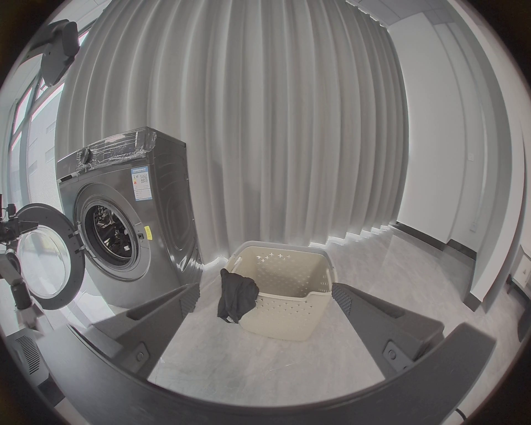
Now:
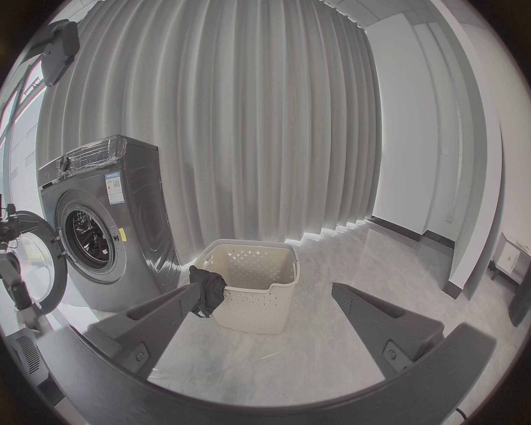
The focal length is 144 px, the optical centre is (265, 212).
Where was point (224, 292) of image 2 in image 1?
[257, 298]
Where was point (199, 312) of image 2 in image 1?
[228, 317]
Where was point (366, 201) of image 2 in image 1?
[392, 206]
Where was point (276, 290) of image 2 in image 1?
[313, 298]
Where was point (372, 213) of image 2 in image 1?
[397, 219]
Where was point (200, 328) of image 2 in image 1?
[223, 331]
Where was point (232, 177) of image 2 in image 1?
[261, 177]
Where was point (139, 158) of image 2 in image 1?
[168, 153]
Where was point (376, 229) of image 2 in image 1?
[400, 236]
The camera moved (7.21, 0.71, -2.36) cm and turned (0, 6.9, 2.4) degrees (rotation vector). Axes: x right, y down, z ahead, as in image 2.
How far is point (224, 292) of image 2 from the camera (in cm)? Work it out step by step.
In image 1: (257, 298)
Lens distortion: too large to triangulate
Depth ≈ 42.6 cm
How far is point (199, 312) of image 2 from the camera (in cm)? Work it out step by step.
In image 1: (228, 317)
Lens distortion: too large to triangulate
Depth ≈ 40.0 cm
